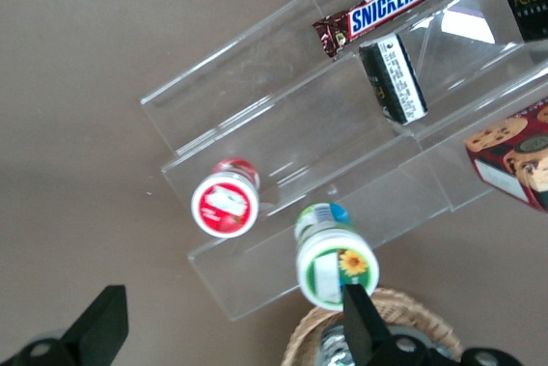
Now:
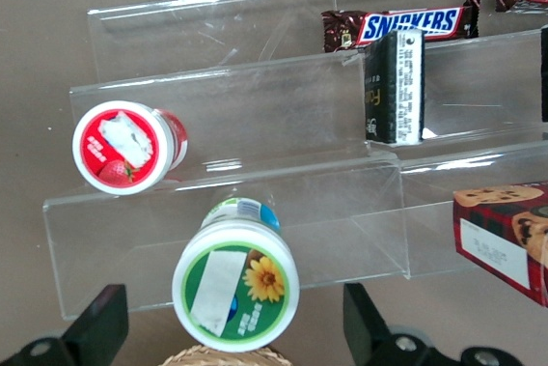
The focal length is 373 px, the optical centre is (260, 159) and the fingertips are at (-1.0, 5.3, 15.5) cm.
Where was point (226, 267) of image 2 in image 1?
[327, 264]
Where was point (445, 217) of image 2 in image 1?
[465, 158]
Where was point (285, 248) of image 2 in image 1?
[357, 238]
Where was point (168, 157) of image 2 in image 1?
[256, 200]
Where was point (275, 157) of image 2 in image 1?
[324, 157]
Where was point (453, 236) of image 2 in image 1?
[475, 171]
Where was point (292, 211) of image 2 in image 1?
[352, 199]
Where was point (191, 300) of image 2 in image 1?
[315, 289]
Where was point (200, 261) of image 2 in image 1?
[311, 267]
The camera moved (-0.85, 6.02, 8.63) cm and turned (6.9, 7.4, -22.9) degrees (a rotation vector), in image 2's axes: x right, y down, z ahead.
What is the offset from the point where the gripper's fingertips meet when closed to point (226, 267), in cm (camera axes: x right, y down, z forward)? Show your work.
Match in image 1: (327, 264)
Lens distortion: small
Corrected for the turn = (327, 264) rotated by (-6.9, -7.4, 22.9) degrees = (225, 322)
Parallax in y = 322 - 267 = 55 px
Pixels from centre = 322 - 159 = 163 px
Depth = (focal length * move down - pixels from centre * move ahead) / parallax = (373 * 6.02 - 163 * 8.63) / 55 = (2245.46 - 1406.69) / 55 = 838.77 / 55 = 15.3 cm
Right of the camera = (x - centre x) * depth / focal length = (226 - 260) * 15.3 / 373 = -1.4 cm
Down from the camera = (y - centre y) * depth / focal length = (267 - 159) * 15.3 / 373 = 4.4 cm
From the fingertips = (right, down, depth) - fingertips = (-1.4, 4.4, 15.3) - (-1.0, 5.3, 15.5) = (-0.4, -0.9, -0.2) cm
Is that point where the fingertips would close? yes
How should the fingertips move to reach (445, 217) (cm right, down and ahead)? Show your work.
Match in image 1: (465, 158)
Lens distortion: small
Corrected for the turn = (465, 158) rotated by (-6.9, -7.4, 22.9) degrees = (387, 269)
Parallax in x = 387 - 445 = -58 px
Pixels from centre = 387 - 260 = 127 px
Depth = (focal length * move right - pixels from centre * move ahead) / parallax = (373 * (-0.85) - 127 * 8.63) / (-58) = (-317.05 - 1096.01) / (-58) = -1413.06 / (-58) = 24.4 cm
Right of the camera = (x - centre x) * depth / focal length = (445 - 260) * 24.4 / 373 = 12.1 cm
Down from the camera = (y - centre y) * depth / focal length = (217 - 159) * 24.4 / 373 = 3.8 cm
From the fingertips = (right, down, depth) - fingertips = (12.1, 3.8, 24.4) - (-1.0, 5.3, 15.5) = (13.1, -1.5, 8.9) cm
Is that point where the fingertips would close? no
